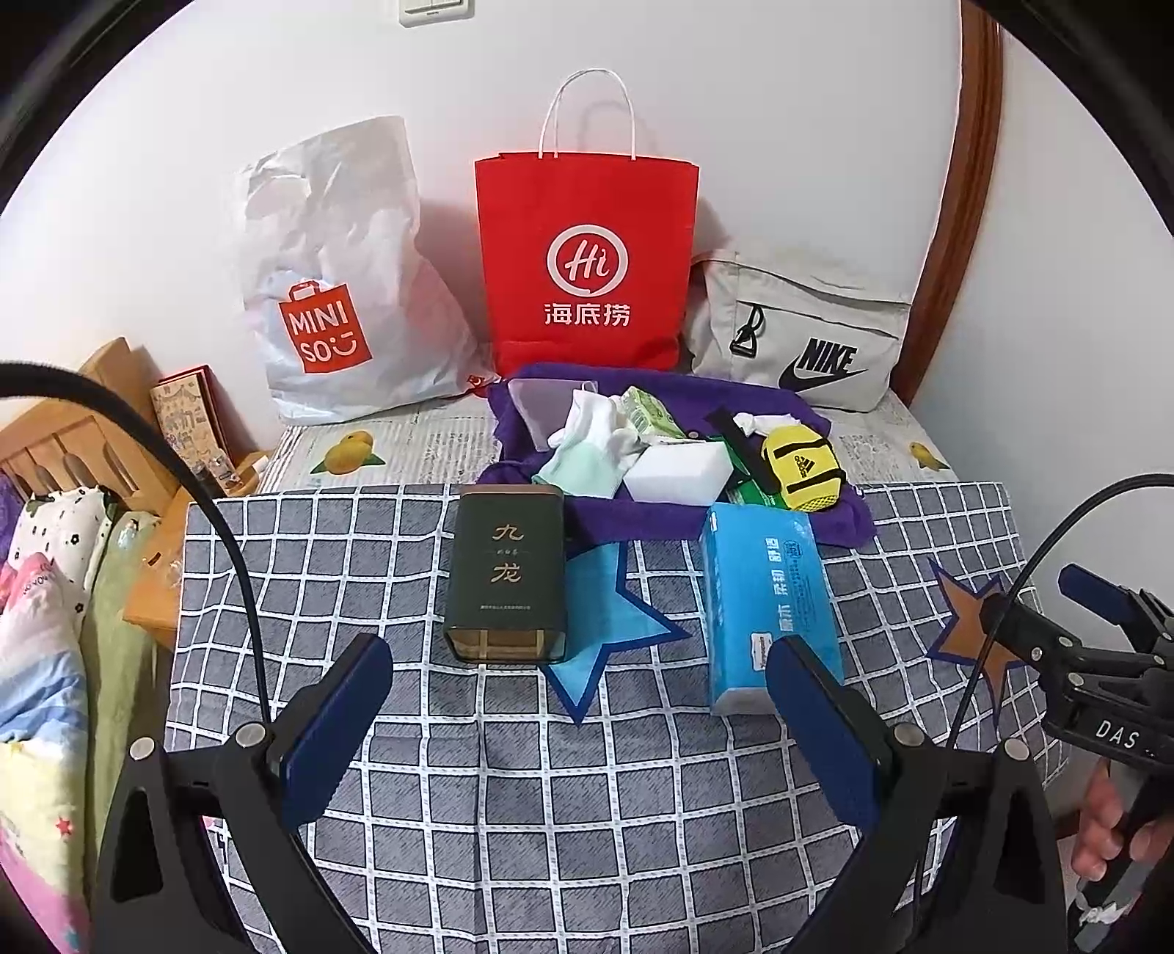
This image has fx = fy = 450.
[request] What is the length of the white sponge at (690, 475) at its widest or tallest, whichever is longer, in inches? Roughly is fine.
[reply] 4
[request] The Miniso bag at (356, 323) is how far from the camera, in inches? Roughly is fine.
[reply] 15
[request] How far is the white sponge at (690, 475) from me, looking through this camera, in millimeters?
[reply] 347
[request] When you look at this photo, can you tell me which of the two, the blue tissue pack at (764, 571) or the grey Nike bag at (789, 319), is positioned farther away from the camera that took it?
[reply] grey Nike bag
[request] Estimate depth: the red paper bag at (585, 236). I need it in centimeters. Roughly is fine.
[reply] 40
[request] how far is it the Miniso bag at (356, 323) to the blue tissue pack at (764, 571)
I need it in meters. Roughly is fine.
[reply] 0.42
